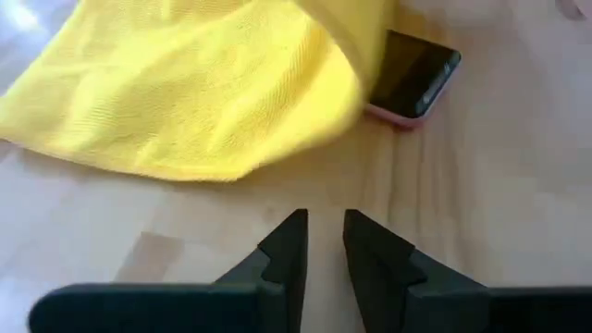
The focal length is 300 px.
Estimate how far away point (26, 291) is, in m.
0.117
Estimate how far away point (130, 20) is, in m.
0.201
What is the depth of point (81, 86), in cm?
17.3
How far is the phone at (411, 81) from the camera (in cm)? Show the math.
True size ≈ 3.9 cm
Endpoints: (380, 72), (441, 91)
Size in pixels = √((441 − 380)² + (91 − 72)²) = 64 px
Depth = focal length × true size ÷ size in pixels = 300 × 3.9 ÷ 64 = 18.3 cm
